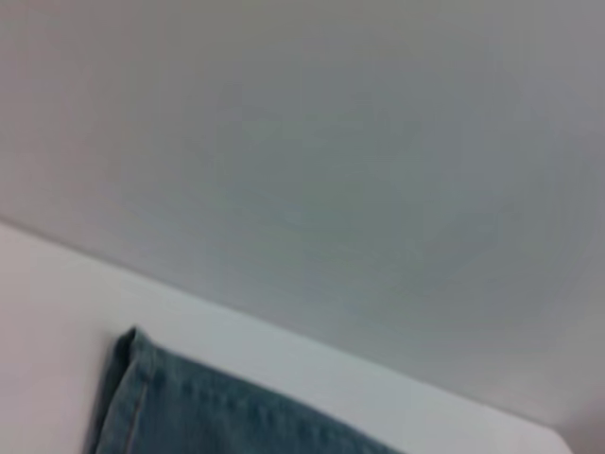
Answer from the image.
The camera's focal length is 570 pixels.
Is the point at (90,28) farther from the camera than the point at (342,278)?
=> no
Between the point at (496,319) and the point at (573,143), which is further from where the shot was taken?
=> Farther: the point at (496,319)
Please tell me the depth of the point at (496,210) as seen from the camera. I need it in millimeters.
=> Somewhere near 446 mm.
